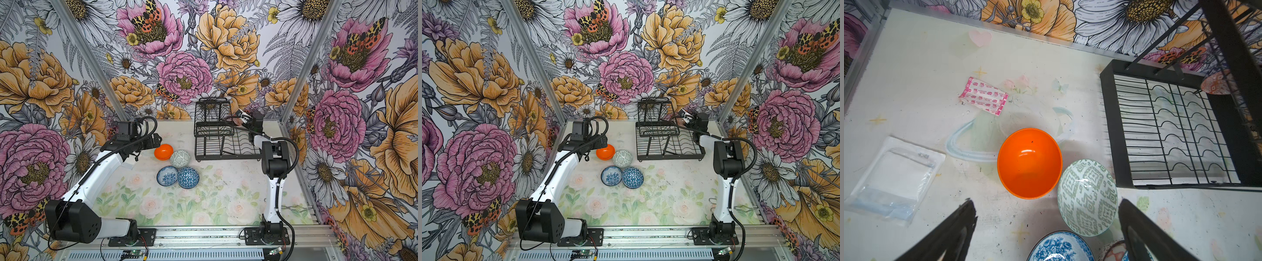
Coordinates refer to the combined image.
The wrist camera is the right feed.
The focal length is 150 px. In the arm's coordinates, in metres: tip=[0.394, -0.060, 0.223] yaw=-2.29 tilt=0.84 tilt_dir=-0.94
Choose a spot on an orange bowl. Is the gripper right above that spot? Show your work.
Orange bowl: pixel (1029, 163)
Going straight down, the gripper lands at: (1022, 193)
Offset right in the image ≈ 0.014 m
Offset up in the image ≈ 0.052 m
Image right, in the arm's axes = (cos(yaw), sin(yaw)) = (cos(-2.29), sin(-2.29)) = (-0.659, -0.752)
Image up, in the arm's axes = (-sin(yaw), cos(yaw)) = (0.752, -0.659)
Move = offset right * image right + offset up * image up = 0.014 * (-0.659, -0.752) + 0.052 * (0.752, -0.659) = (0.030, -0.045) m
Target = tip + move = (0.394, -0.060) + (0.030, -0.045) = (0.424, -0.105) m
Distance to move = sqrt(0.030^2 + (-0.045)^2) = 0.054 m
Lined up (within 0.02 m)? 0.054 >= 0.02, so no
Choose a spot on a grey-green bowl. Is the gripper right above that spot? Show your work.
Grey-green bowl: pixel (1086, 196)
Going straight down, the gripper lands at: (1022, 193)
Offset right in the image ≈ 0.140 m
Offset up in the image ≈ -0.012 m
Image right, in the arm's axes = (cos(yaw), sin(yaw)) = (cos(-2.29), sin(-2.29)) = (-0.659, -0.752)
Image up, in the arm's axes = (-sin(yaw), cos(yaw)) = (0.752, -0.659)
Move = offset right * image right + offset up * image up = 0.140 * (-0.659, -0.752) + (-0.012) * (0.752, -0.659) = (-0.101, -0.097) m
Target = tip + move = (0.394, -0.060) + (-0.101, -0.097) = (0.293, -0.157) m
Distance to move = sqrt((-0.101)^2 + (-0.097)^2) = 0.140 m
Lined up (within 0.02 m)? 0.140 >= 0.02, so no
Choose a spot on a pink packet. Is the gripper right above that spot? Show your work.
Pink packet: pixel (983, 96)
Going straight down, the gripper lands at: (1022, 193)
Offset right in the image ≈ -0.090 m
Offset up in the image ≈ 0.185 m
Image right, in the arm's axes = (cos(yaw), sin(yaw)) = (cos(-2.29), sin(-2.29)) = (-0.659, -0.752)
Image up, in the arm's axes = (-sin(yaw), cos(yaw)) = (0.752, -0.659)
Move = offset right * image right + offset up * image up = -0.090 * (-0.659, -0.752) + 0.185 * (0.752, -0.659) = (0.198, -0.054) m
Target = tip + move = (0.394, -0.060) + (0.198, -0.054) = (0.592, -0.114) m
Distance to move = sqrt(0.198^2 + (-0.054)^2) = 0.205 m
Lined up (within 0.02 m)? 0.205 >= 0.02, so no
